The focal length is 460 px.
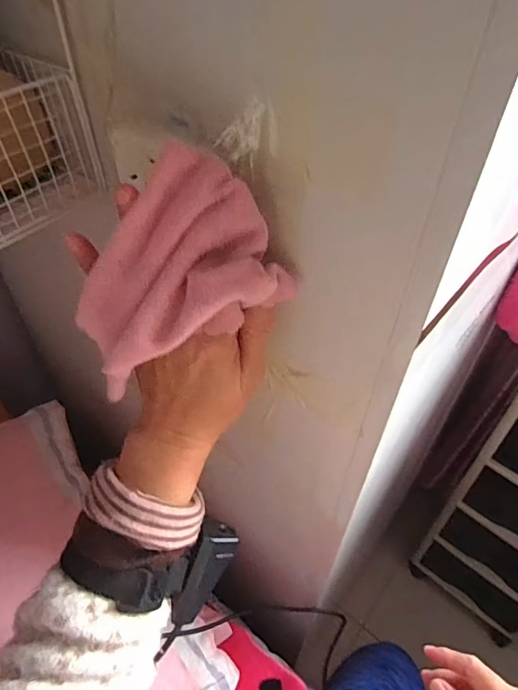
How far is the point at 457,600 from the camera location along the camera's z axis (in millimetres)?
1152

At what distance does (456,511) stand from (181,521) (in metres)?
0.86

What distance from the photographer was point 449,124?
0.18m

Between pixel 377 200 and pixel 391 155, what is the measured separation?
2.1 centimetres

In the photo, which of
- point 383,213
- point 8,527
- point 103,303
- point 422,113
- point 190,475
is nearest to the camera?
point 422,113

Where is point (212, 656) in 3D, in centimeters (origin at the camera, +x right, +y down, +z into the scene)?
(-5.5, 36.9, 53.5)

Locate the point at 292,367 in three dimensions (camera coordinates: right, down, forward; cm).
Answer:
(2.5, 1.7, 33.5)

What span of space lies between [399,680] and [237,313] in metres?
0.57

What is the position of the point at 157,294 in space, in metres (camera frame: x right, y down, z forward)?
(-0.051, -0.026, 0.238)

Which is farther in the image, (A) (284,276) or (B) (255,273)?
(A) (284,276)

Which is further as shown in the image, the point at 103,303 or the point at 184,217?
the point at 103,303

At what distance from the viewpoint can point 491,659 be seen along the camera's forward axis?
1.15 metres

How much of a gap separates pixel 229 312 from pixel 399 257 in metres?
0.09

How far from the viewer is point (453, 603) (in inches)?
46.28

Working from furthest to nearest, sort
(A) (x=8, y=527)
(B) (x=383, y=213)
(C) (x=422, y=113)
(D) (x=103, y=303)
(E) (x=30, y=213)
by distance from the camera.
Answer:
(A) (x=8, y=527) → (E) (x=30, y=213) → (D) (x=103, y=303) → (B) (x=383, y=213) → (C) (x=422, y=113)

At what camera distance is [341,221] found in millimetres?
239

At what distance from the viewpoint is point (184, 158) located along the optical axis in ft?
0.77

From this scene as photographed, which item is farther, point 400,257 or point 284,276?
point 284,276

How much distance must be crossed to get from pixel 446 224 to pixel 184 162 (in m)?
0.13

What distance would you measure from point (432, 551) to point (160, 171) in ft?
3.81

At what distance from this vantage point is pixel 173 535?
0.28 meters

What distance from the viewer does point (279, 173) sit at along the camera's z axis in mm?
248

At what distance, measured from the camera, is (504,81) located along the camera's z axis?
16.4 cm
